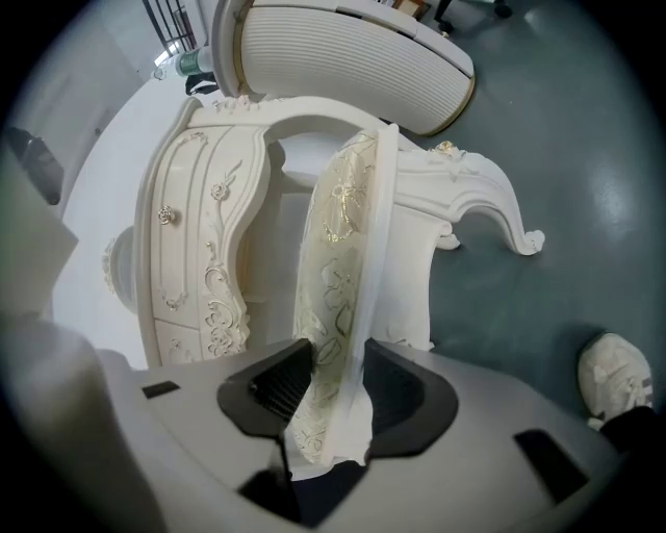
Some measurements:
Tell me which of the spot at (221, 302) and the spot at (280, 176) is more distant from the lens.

spot at (280, 176)

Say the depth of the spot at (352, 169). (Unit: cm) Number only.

10.2

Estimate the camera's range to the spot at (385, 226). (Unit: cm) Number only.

9.9

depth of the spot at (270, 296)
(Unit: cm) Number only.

59.8

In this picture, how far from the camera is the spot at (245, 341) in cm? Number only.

25.8

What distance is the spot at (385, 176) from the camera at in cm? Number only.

9.8

